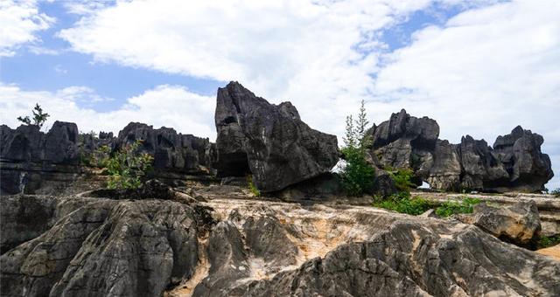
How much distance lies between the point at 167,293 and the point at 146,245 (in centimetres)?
122

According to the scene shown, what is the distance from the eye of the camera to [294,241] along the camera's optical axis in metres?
10.9

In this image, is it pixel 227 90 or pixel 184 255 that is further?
pixel 227 90

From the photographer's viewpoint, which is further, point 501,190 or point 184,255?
point 501,190

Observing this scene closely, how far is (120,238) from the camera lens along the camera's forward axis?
924cm

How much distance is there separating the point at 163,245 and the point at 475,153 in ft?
85.7

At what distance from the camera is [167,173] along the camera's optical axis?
3422cm

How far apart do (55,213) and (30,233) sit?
2.51 ft

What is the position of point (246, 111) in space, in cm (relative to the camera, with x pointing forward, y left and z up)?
(2344, 189, 208)

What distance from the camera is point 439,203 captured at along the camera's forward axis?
1603cm

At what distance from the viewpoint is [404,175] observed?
20.2m

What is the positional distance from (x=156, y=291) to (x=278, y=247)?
299 centimetres

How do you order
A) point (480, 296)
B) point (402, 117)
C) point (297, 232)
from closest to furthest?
point (480, 296) → point (297, 232) → point (402, 117)

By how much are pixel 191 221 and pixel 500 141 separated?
30352 millimetres

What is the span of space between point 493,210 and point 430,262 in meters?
4.91

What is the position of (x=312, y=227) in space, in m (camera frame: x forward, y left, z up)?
(11.59, -0.91, -2.19)

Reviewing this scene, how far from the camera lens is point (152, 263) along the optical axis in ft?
31.3

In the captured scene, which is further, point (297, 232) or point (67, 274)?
point (297, 232)

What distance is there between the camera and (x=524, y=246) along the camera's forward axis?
12.1m

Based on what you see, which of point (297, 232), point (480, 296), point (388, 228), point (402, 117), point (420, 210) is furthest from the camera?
point (402, 117)

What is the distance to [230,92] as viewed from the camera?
25109mm

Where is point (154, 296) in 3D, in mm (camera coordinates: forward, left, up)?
(9180, 2754, -3253)

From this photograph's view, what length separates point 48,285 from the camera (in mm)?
9352
